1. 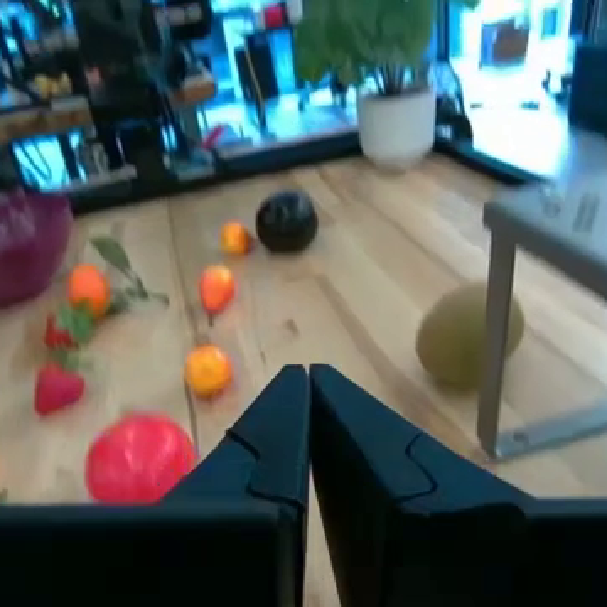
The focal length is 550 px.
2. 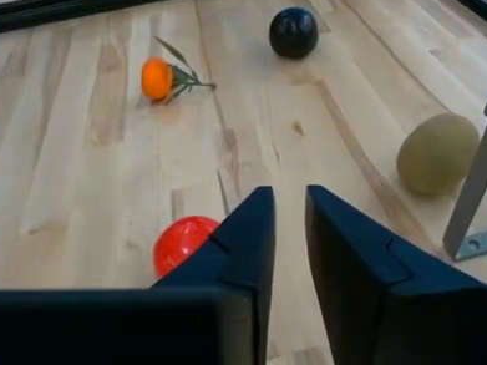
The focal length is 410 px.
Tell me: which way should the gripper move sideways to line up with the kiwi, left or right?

right

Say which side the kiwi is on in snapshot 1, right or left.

right

